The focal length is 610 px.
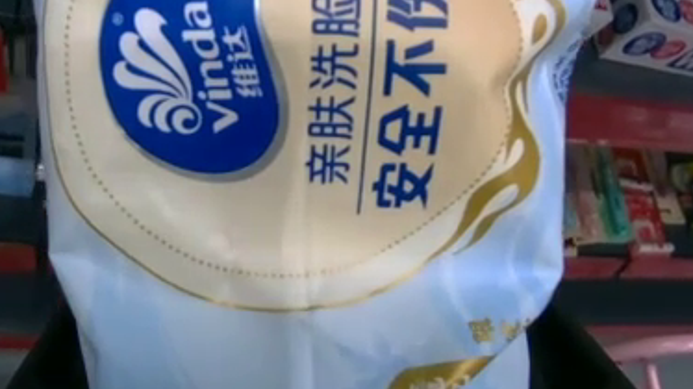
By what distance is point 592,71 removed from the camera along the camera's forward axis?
0.48m

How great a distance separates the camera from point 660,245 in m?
1.05

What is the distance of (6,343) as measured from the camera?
985 millimetres

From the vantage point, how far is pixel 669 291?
4.796 ft

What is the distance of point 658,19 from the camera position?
46.3 cm

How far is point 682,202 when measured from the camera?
1.11 metres

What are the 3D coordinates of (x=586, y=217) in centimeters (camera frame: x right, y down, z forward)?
(35.4, 3.9, 98.8)

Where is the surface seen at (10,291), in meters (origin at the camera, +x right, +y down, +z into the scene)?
(-0.597, 0.172, 0.988)

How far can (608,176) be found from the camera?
3.407 ft

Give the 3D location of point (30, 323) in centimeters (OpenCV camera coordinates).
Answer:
(-56.0, 22.9, 98.9)

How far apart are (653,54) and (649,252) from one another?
627 millimetres

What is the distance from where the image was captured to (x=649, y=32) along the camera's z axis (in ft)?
1.54

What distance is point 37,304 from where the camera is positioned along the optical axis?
1001 millimetres
